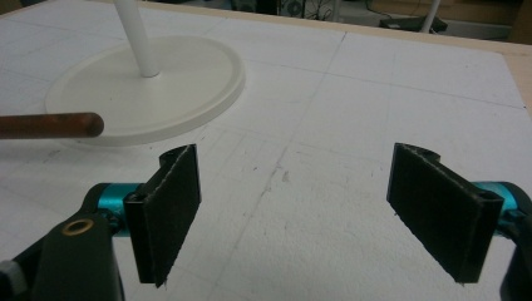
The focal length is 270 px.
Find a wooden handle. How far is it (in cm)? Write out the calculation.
Position in the image: (73, 124)
Edge pixels: (51, 115), (52, 137)
Size in pixels = √((52 - 51)² + (137 - 115)²) = 22 px
Real size ≈ 1.5 cm
Distance from the camera = focal length · real size / size in pixels = 270 · 1.5 / 22 = 18.4 cm
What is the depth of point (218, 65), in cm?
31.1
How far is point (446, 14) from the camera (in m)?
2.06
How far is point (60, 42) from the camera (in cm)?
40.8
